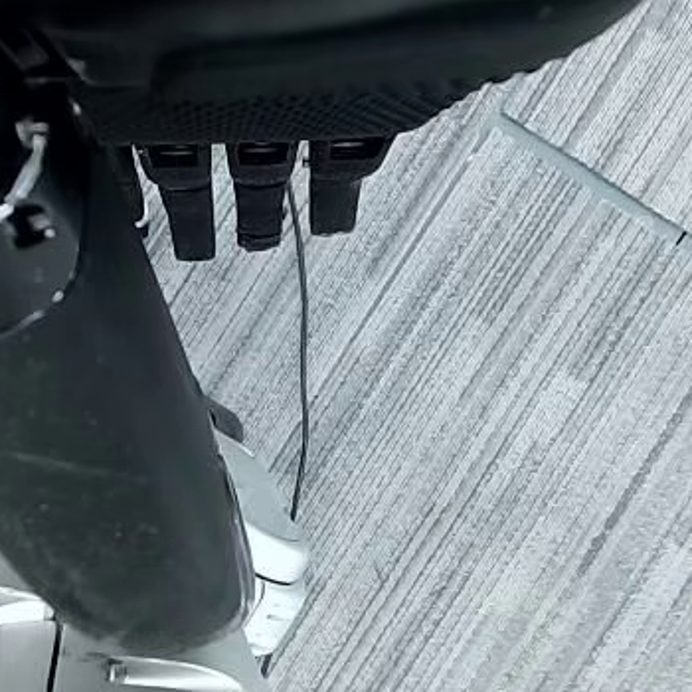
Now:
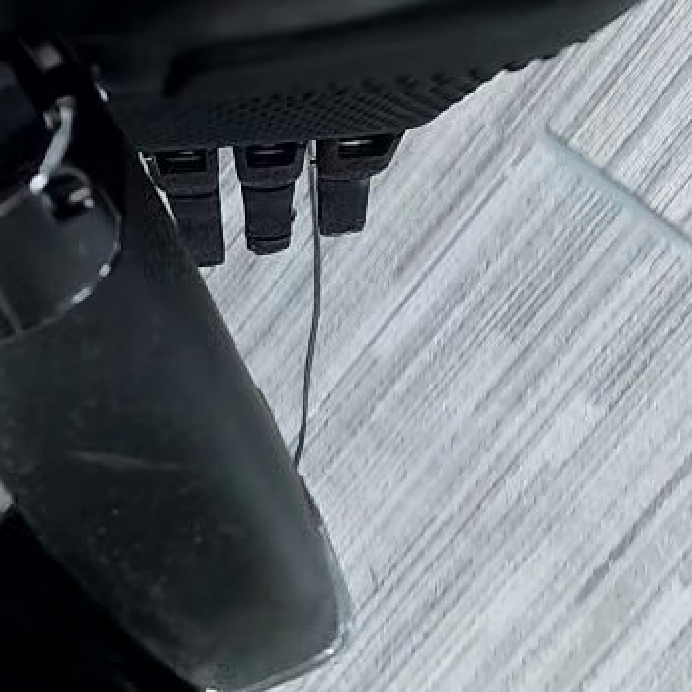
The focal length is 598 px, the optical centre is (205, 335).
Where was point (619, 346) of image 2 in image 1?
[594, 319]
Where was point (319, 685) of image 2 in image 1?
[335, 686]
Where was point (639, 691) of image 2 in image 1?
[646, 654]
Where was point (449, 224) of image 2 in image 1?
[419, 214]
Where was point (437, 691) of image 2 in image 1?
[453, 677]
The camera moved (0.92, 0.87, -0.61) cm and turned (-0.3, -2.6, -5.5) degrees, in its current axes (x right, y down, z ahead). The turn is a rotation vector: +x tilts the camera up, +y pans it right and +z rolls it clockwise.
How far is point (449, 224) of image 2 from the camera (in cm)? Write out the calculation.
Match in image 1: (419, 214)
Lens distortion: small
Without the rotation = (419, 214) rotated by (0.3, 2.6, 5.5) degrees = (461, 231)
Parallax in x = 461 - 449 = 12 px
Pixels from centre = 461 - 205 = 256 px
Depth = (focal length × move right - pixels from centre × move ahead) / parallax = (598 × 0.92 - 256 × (-0.61)) / 12 = (550.16 - (-156.16)) / 12 = 706.32 / 12 = 58.9 cm
